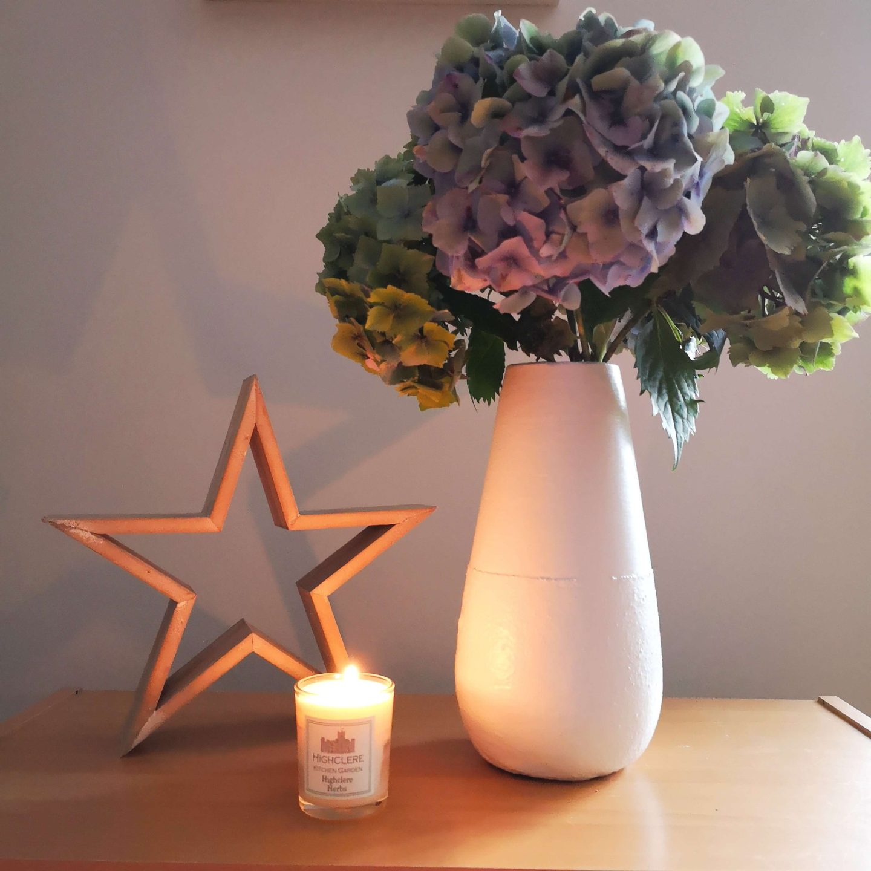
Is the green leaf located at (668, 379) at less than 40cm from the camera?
No
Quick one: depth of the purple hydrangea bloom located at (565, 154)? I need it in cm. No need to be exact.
68
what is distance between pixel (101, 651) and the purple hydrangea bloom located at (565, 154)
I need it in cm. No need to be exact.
58
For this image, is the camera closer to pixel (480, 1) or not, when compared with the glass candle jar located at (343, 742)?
No
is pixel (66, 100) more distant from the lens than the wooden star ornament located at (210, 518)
Yes
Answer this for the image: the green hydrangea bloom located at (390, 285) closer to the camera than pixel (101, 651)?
Yes
